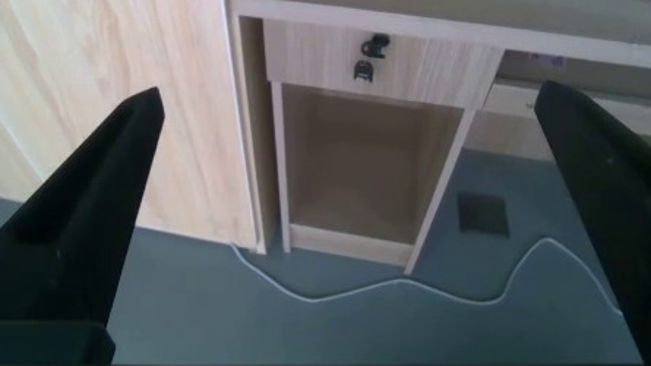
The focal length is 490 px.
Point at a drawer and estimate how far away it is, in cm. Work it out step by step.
Pixel: (430, 71)
Edge pixels: (267, 50), (492, 79)
Size in the image = sqrt((492 - 267)^2 + (79 - 50)^2) = 227 px
Real size: about 28.1 cm
Depth = focal length * real size / size in the image = 490 * 28.1 / 227 = 60.7 cm
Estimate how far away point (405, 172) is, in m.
1.058
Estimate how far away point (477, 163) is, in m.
1.213
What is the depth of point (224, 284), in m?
1.016
